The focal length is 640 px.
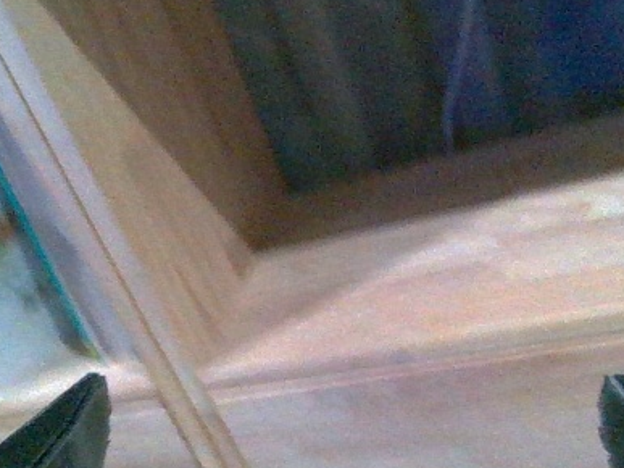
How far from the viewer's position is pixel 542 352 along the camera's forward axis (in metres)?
0.374

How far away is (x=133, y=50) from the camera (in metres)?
0.464

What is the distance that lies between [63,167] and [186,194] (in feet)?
0.386

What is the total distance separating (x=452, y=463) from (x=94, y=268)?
0.272m

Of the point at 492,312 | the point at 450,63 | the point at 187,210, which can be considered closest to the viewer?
the point at 492,312

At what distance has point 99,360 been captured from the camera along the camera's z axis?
19.97 inches

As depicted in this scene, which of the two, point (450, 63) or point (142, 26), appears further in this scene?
point (450, 63)

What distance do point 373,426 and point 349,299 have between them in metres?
0.092

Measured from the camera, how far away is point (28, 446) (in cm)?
7.8

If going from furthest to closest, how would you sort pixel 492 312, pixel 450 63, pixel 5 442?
pixel 450 63
pixel 492 312
pixel 5 442

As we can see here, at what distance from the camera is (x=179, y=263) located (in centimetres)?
45.4

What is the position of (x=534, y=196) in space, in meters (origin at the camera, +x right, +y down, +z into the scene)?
(0.175, -0.030, 0.510)

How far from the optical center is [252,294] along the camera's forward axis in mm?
529

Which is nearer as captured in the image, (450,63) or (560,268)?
(560,268)

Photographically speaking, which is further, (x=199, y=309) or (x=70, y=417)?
(x=199, y=309)

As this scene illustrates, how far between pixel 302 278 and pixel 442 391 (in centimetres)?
16.3

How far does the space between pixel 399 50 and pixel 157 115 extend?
1.145 ft

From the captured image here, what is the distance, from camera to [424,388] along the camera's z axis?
1.322 ft

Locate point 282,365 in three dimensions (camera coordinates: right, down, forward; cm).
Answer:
(-1.9, 8.7, 42.3)

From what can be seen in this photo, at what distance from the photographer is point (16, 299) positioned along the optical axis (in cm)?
50.5

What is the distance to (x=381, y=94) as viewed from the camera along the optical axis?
75.5 cm

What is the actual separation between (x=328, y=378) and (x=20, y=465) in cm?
35.3

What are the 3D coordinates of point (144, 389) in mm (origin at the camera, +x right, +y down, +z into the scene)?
(-121, 113, 458)
